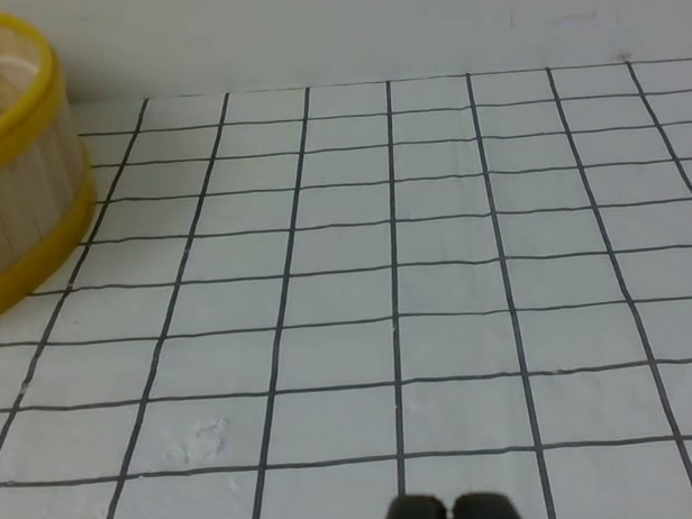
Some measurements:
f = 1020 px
Judging by depth only, is pixel (115, 297) nearer to the viewer than pixel (166, 44)? -> yes
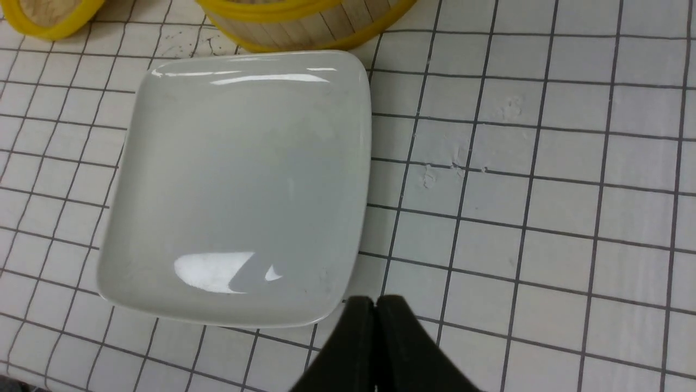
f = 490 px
Judging by depth only, is pixel (613, 117) nearer to the viewer than pixel (108, 254)? -> yes
